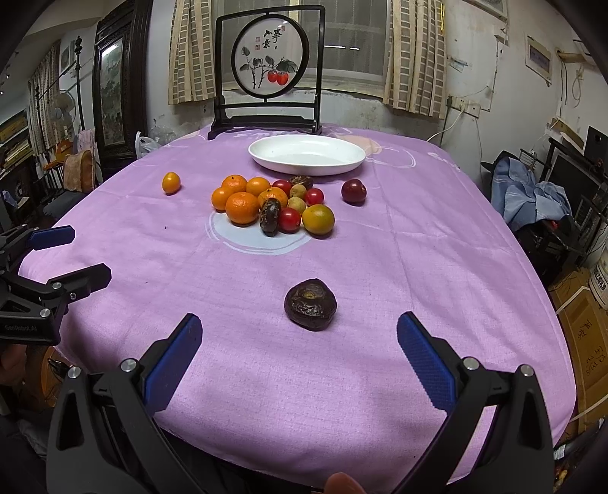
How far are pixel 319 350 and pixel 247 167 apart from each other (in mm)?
386

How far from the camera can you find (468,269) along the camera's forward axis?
233 millimetres

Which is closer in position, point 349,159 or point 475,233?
point 475,233

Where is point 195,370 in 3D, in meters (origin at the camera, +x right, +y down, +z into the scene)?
(-0.079, 0.091, 0.145)

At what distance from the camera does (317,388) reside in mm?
142

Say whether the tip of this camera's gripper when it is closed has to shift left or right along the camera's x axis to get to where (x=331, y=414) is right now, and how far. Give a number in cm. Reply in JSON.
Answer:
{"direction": "right", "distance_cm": 1.9}

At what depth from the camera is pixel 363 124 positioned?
1.127m

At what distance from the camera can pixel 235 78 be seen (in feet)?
1.984

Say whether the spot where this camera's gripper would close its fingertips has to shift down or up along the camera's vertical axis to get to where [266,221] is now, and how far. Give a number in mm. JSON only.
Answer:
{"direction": "up", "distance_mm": 68}

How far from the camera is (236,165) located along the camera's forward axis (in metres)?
0.455

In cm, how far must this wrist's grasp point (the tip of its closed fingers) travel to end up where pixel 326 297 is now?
6.1

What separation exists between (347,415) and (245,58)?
2.825 feet

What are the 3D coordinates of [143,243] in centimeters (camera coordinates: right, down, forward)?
(-21.1, -0.7, 26.0)

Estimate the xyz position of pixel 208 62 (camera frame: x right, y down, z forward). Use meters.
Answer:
(-0.529, -1.057, 0.931)

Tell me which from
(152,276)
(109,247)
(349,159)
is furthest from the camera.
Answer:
(349,159)

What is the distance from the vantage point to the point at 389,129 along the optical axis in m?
1.101

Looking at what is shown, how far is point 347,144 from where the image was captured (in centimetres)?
51.4

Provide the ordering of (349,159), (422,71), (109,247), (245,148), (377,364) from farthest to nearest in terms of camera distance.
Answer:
(422,71) → (245,148) → (349,159) → (109,247) → (377,364)

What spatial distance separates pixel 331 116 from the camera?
113.6cm

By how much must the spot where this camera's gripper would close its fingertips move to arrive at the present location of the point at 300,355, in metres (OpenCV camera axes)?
(-0.002, 0.044, 0.034)

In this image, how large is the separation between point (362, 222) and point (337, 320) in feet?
0.531

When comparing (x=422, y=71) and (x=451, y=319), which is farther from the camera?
(x=422, y=71)

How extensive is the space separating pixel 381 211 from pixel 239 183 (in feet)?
0.712

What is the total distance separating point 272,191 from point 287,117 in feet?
1.549

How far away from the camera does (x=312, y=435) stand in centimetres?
11.4

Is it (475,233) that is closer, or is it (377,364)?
(377,364)

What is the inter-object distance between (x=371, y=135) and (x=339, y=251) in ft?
1.820
